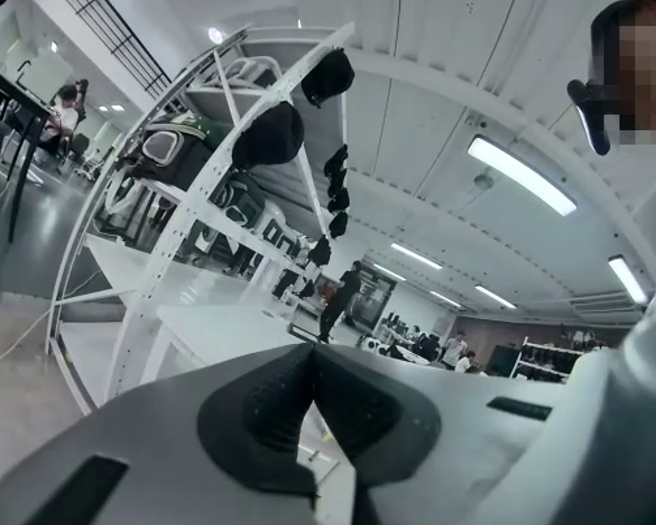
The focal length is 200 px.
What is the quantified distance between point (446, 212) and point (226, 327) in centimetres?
327.6

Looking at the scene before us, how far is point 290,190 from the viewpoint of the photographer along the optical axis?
121.2cm

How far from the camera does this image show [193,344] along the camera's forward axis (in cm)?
33.8

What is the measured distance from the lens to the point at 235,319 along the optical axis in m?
0.57

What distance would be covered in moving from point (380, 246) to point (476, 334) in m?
3.81

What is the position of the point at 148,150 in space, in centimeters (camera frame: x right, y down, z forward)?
(-55.1, -34.1, 40.7)

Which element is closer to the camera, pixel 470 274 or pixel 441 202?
pixel 441 202

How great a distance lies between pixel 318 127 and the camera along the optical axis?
1048mm

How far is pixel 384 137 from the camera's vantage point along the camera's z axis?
207.1 centimetres

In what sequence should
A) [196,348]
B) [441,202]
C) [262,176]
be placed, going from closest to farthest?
[196,348] → [262,176] → [441,202]

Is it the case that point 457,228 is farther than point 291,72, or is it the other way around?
point 457,228

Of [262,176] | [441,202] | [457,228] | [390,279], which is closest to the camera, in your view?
[262,176]

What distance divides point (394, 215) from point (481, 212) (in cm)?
161.5

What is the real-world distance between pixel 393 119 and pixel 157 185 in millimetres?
2233

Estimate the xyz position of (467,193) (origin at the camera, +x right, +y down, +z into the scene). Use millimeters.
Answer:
(1823, -861, 2199)

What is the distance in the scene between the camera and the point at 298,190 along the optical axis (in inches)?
45.22

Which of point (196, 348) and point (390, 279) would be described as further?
point (390, 279)

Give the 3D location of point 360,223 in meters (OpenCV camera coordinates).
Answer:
(0.827, -0.979, 4.866)

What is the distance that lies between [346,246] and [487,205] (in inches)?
126.38

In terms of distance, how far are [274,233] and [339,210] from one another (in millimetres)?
662

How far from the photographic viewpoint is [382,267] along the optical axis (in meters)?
4.93

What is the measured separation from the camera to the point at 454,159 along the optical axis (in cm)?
185.1

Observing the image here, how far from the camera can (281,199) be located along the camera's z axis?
4.711ft
